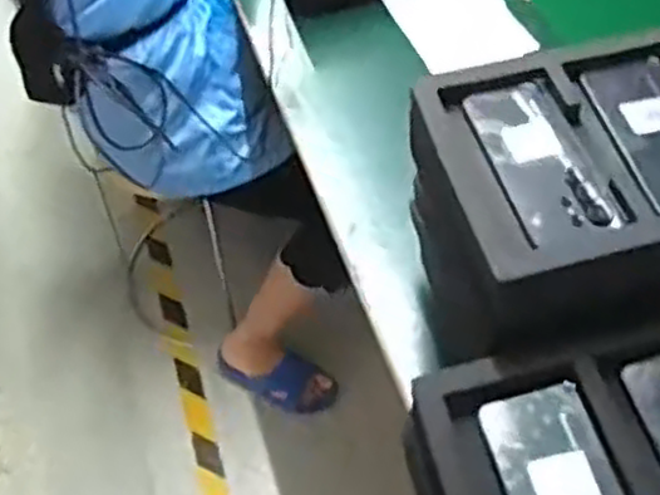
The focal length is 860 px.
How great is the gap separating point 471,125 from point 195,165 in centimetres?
67.8

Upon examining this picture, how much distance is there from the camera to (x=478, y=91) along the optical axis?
74.4 cm

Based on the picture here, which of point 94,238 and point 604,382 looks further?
point 94,238

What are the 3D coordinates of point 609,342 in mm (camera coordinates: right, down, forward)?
(213, 70, 667)

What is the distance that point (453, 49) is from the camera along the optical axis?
1.193 metres

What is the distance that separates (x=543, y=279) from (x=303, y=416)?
1.055 metres

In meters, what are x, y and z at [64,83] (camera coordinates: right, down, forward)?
(-0.361, -0.225, 1.174)

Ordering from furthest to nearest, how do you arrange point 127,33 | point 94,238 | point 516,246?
point 94,238, point 127,33, point 516,246

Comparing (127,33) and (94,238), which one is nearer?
(127,33)

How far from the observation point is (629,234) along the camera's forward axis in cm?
66.1

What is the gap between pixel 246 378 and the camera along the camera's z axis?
1.699 m

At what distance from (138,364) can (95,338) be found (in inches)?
4.93

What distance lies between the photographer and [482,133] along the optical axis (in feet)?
2.363

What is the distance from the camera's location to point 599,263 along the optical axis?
659mm

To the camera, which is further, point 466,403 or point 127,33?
point 127,33

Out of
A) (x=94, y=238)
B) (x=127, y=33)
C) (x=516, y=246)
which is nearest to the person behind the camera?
(x=516, y=246)

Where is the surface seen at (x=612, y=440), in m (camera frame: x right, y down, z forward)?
(0.204, 0.136, 0.641)

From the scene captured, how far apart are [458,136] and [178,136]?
65.8 centimetres

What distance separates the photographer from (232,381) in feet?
5.618

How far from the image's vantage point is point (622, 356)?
2.189ft

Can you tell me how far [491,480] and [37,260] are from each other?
1.524 m

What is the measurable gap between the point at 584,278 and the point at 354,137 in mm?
567

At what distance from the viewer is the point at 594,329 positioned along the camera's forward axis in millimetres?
668
